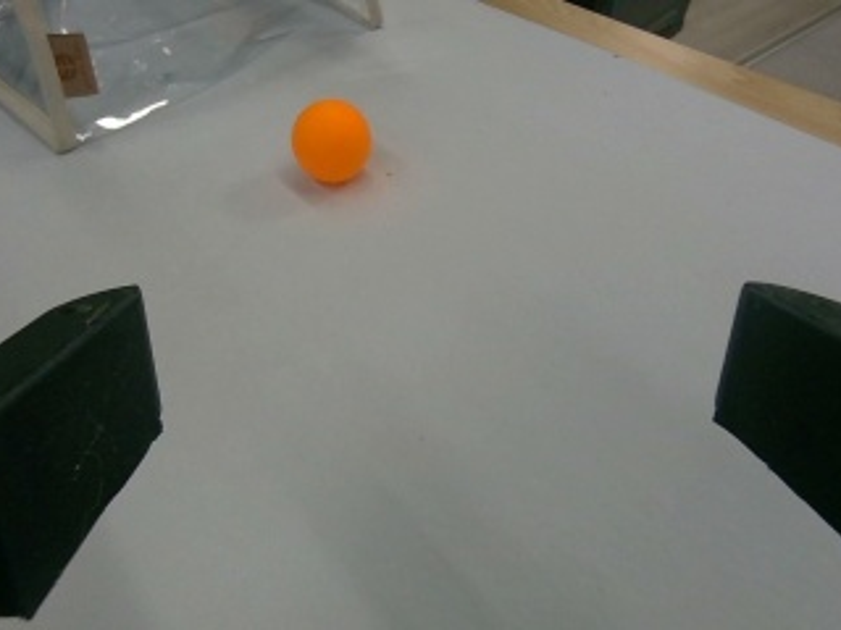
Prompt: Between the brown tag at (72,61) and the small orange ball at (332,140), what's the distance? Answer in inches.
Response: Approximately 5.8 inches

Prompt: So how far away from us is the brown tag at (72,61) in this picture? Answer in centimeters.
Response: Approximately 29.4 centimeters

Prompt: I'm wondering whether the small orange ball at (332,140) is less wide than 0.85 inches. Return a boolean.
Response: False

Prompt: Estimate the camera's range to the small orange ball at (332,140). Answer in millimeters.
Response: Approximately 272 millimeters

